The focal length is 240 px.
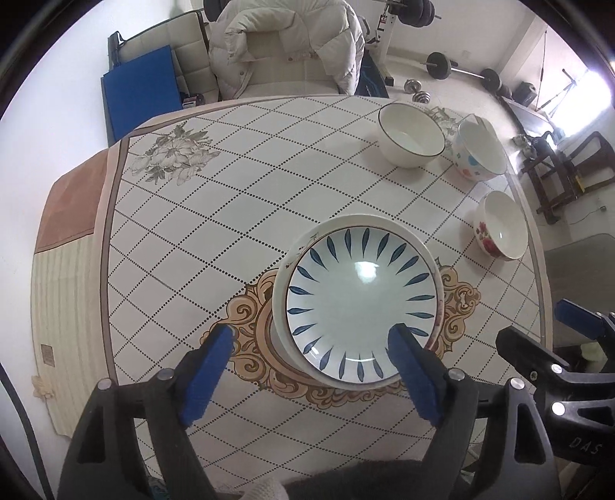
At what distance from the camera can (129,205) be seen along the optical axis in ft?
1.001

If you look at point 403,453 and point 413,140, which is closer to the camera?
point 403,453

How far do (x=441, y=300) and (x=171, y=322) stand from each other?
0.342 metres

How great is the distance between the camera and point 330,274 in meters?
0.265

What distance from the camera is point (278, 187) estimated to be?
31.2 centimetres

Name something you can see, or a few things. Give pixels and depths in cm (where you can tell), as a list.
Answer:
- white flowered plate (278, 307): 23.5 cm
- white padded jacket (288, 42)
- table (230, 192): 31.0 cm
- blue mat (142, 92): 51.0 cm
- plain white bowl (411, 140): 33.6 cm
- dotted bowl (480, 152): 32.5 cm

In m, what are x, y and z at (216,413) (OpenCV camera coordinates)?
(-0.121, 0.200, 0.246)

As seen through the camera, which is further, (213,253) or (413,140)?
(413,140)

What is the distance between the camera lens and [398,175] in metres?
0.322

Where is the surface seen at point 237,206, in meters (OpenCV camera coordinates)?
(-0.098, -0.075, 0.305)

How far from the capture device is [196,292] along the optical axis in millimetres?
280

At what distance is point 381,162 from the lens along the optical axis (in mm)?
327

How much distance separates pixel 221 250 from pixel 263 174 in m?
0.123

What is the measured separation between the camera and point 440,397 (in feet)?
0.215

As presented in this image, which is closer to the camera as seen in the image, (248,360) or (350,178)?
(248,360)

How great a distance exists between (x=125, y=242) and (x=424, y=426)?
0.533 meters

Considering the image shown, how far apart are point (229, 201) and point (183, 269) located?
0.370 ft

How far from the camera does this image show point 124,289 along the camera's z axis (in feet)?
0.908
